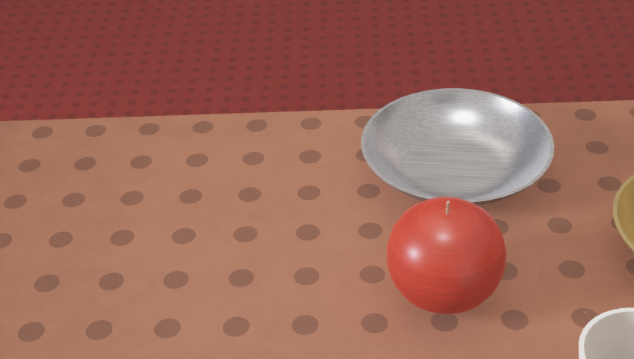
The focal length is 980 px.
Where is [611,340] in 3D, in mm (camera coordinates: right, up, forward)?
(178, -97, 594)

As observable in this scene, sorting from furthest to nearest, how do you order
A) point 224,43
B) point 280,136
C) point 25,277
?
point 224,43, point 280,136, point 25,277

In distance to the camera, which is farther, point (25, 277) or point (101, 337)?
point (25, 277)

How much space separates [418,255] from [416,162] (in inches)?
7.40

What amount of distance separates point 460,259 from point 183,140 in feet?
1.08

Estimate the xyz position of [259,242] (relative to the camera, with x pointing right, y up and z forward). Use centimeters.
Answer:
(-4.6, -5.0, 77.3)

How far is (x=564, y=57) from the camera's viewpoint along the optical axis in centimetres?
217.9

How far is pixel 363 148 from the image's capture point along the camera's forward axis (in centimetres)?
81.3

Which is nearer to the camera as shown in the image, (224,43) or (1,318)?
(1,318)

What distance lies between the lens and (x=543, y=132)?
82.1 centimetres

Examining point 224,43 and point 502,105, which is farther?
point 224,43

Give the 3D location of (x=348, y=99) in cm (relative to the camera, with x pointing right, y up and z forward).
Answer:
(6.6, 17.1, 209.2)

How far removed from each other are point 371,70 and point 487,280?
5.060 feet

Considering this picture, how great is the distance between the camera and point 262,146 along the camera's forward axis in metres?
0.87

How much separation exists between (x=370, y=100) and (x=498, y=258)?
1.43 m

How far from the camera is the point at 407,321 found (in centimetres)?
69.9

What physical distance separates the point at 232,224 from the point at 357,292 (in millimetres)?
128

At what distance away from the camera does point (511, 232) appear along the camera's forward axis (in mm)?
768

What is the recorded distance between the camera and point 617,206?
73.7cm

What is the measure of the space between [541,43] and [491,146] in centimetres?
145.3

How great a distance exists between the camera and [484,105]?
86.7 centimetres

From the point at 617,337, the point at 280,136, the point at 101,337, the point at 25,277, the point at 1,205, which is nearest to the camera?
the point at 617,337

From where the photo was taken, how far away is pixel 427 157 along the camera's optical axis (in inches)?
33.11
